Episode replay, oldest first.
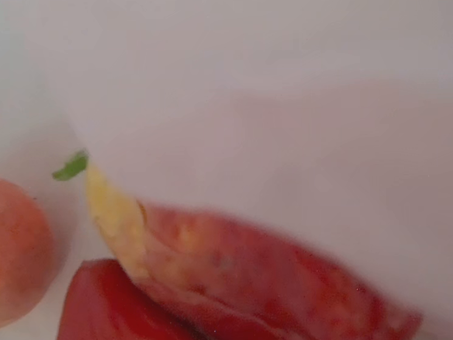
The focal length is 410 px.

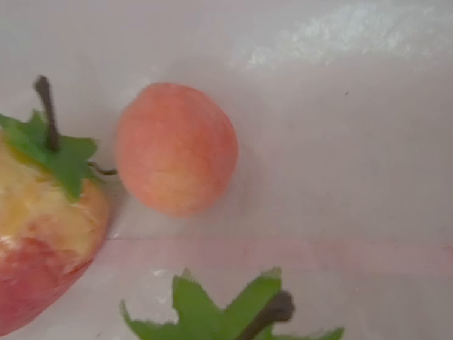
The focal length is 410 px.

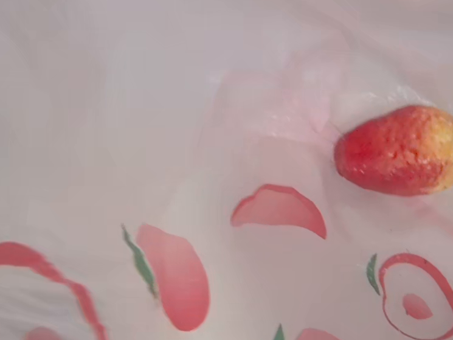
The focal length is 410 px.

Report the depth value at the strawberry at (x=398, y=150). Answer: about 11.1 inches
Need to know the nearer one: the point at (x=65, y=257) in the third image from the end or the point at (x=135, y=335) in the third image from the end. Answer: the point at (x=135, y=335) in the third image from the end
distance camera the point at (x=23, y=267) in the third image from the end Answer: about 4.0 inches
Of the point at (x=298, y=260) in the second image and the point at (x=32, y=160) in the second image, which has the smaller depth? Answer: the point at (x=32, y=160) in the second image
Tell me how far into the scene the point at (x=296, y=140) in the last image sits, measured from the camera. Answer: about 12.3 inches
